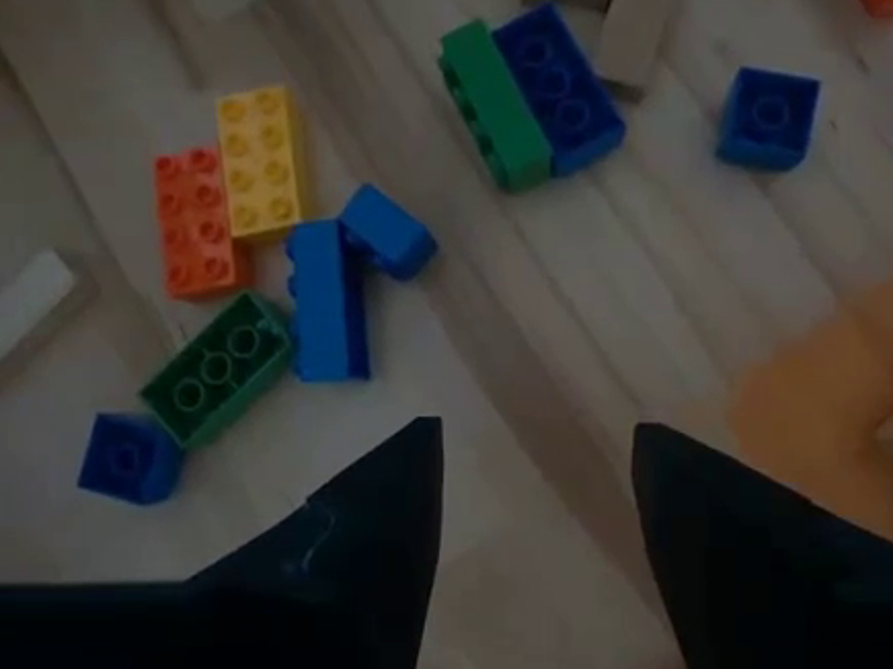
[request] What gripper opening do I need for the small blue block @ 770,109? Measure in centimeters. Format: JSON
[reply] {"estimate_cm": 3.5}
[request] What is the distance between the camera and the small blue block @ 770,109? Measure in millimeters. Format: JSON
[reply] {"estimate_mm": 264}
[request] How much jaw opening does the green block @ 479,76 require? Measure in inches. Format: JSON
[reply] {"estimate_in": 0.9}
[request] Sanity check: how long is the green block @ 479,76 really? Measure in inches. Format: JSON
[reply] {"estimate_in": 2.7}
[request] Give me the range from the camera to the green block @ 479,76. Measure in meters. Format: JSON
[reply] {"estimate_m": 0.266}
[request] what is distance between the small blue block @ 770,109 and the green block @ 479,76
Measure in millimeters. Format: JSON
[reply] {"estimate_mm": 117}
